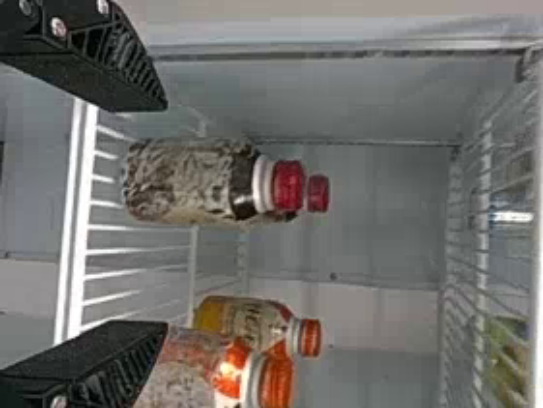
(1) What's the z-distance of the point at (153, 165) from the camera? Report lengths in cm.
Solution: The camera is 30.8 centimetres from the point at (153, 165).
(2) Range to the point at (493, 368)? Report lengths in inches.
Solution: 11.4 inches or so.
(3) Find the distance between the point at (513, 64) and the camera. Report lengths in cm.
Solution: I'd estimate 26.9 centimetres.
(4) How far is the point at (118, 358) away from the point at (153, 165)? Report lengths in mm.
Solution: 184 millimetres or so.
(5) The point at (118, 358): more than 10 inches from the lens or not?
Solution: No
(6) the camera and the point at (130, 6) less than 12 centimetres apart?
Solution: No
